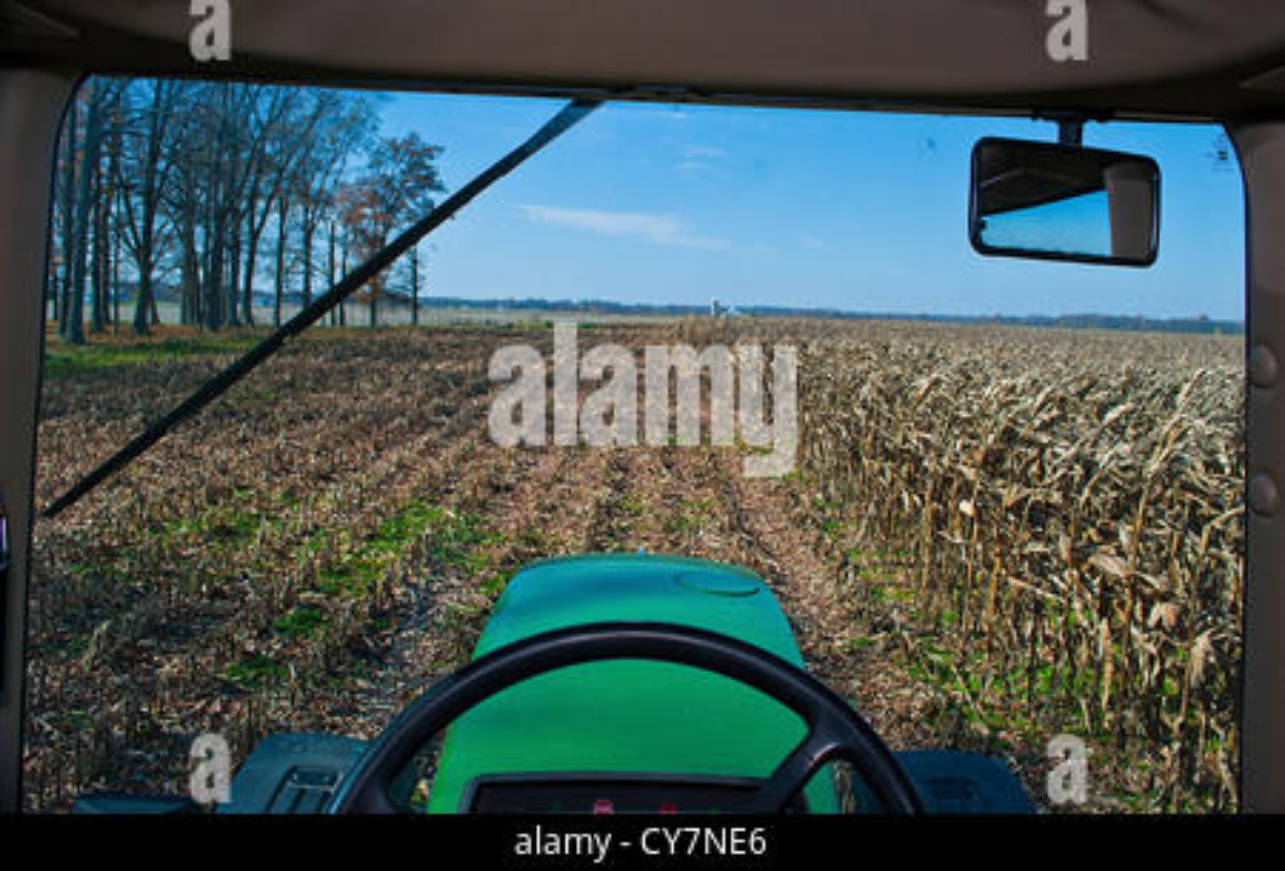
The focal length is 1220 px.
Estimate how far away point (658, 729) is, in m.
1.33
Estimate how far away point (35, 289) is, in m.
1.20
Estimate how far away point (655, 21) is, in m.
1.12
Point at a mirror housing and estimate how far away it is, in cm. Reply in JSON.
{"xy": [1063, 204], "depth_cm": 132.2}
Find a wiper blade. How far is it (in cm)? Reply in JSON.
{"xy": [329, 301], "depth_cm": 119.9}
